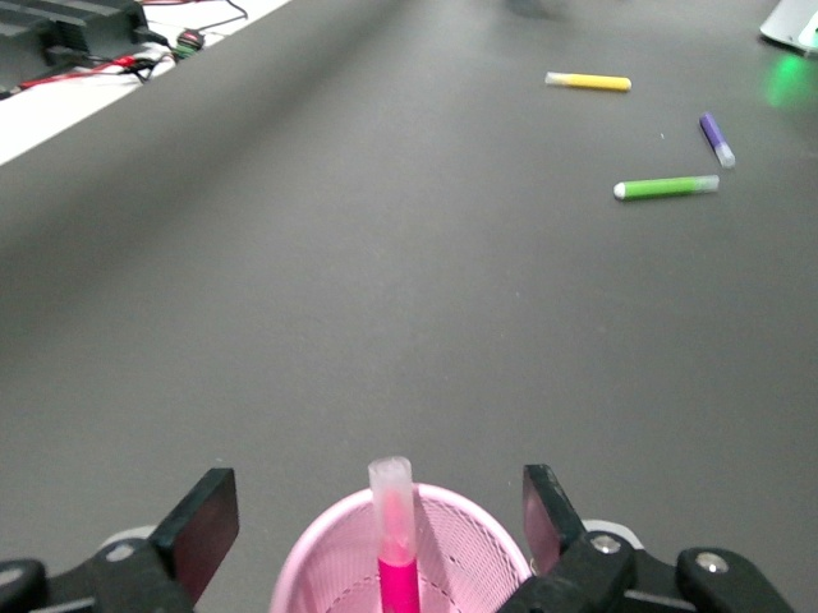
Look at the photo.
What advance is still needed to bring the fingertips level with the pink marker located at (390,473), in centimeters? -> about 3.5 cm
